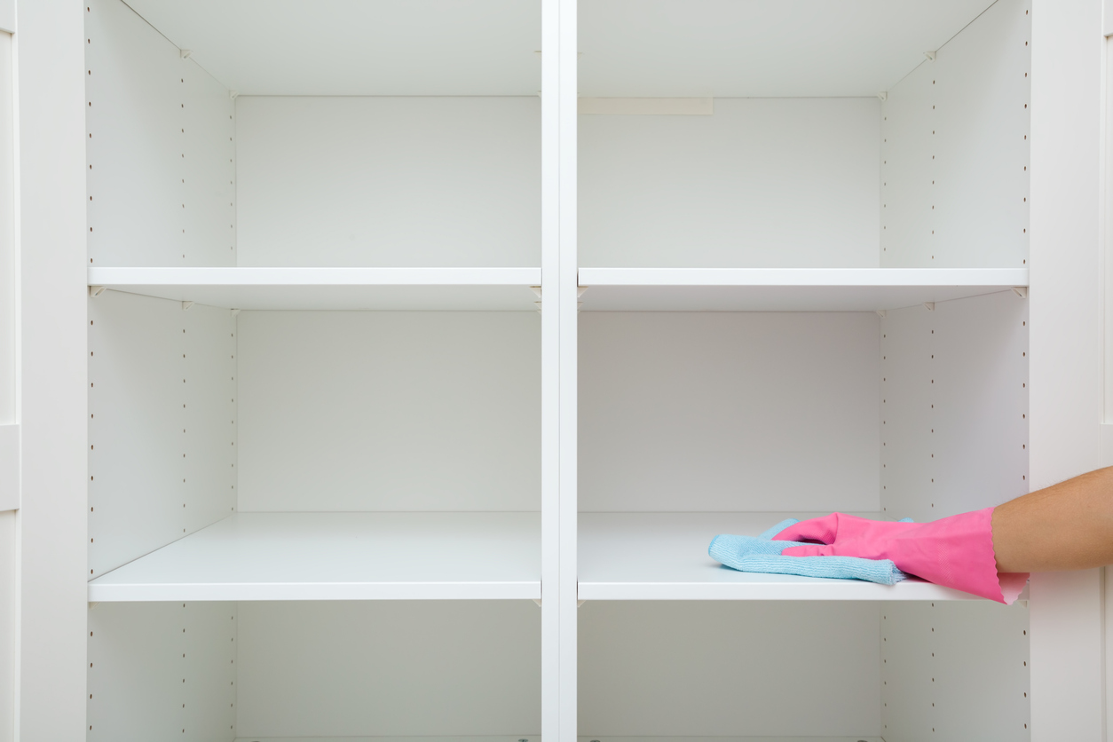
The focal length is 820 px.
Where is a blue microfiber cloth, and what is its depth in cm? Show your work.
Position in the image: (796, 565)
Edge pixels: (709, 548), (905, 576)
Apparent size = sqrt((905 - 709)^2 + (576 - 548)^2) = 198 px
Real size: about 20.8 cm
Distance from the camera = focal length * real size / apparent size = 820 * 20.8 / 198 = 86.1 cm
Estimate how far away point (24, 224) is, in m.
0.79
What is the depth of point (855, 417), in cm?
121.0
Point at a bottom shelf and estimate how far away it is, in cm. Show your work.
Position in the image: (696, 573)
Edge pixels: (582, 547), (1023, 596)
Apparent size = sqrt((1023 - 582)^2 + (596 - 547)^2) = 444 px
Real size: about 48.4 cm
Distance from the camera = focal length * real size / apparent size = 820 * 48.4 / 444 = 89.4 cm
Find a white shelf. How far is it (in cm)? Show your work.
Position in the image: (329, 288)
Edge pixels: (89, 281), (537, 285)
Apparent size = sqrt((537 - 89)^2 + (285 - 281)^2) = 448 px
Real size: about 47.4 cm
Distance from the camera = focal length * real size / apparent size = 820 * 47.4 / 448 = 86.8 cm
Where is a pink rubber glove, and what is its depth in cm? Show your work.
Position in the image: (917, 549)
Edge pixels: (777, 534), (1026, 574)
Apparent size = sqrt((1026 - 777)^2 + (574 - 534)^2) = 252 px
Real size: about 25.2 cm
Distance from the camera = focal length * real size / apparent size = 820 * 25.2 / 252 = 82.0 cm
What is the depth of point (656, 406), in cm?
120.7
